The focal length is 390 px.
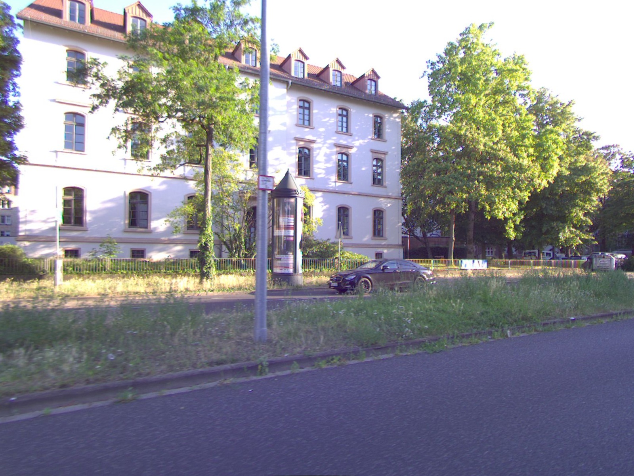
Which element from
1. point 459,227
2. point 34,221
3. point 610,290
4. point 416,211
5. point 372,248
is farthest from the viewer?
point 459,227

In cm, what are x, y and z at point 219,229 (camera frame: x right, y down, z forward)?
(-600, -49, 2393)

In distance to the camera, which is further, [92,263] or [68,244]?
[68,244]

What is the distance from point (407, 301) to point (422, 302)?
1.09 m

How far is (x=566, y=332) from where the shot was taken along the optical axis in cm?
701

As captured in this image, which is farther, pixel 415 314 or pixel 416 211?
pixel 416 211

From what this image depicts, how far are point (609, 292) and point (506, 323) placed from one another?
5897mm

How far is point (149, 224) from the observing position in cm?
2418

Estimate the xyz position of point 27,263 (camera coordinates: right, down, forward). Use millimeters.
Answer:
(-13425, 1144, 17973)

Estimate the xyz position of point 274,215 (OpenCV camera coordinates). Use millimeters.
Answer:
(-2028, -1018, 18478)

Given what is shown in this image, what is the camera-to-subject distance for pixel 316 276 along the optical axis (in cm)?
1992

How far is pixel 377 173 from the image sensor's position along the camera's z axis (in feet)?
116

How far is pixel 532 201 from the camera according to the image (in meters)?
34.6

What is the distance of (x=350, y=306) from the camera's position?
759cm

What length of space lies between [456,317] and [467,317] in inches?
9.9

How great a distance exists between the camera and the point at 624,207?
3838 cm

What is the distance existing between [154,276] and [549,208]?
107ft

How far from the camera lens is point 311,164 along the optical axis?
29.8 m

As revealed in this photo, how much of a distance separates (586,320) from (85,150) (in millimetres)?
24770

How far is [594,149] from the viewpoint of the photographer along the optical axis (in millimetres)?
57781

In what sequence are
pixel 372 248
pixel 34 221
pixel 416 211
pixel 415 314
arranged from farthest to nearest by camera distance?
1. pixel 416 211
2. pixel 372 248
3. pixel 34 221
4. pixel 415 314

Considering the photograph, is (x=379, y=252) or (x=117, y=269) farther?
(x=379, y=252)

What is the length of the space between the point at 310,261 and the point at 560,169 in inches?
913
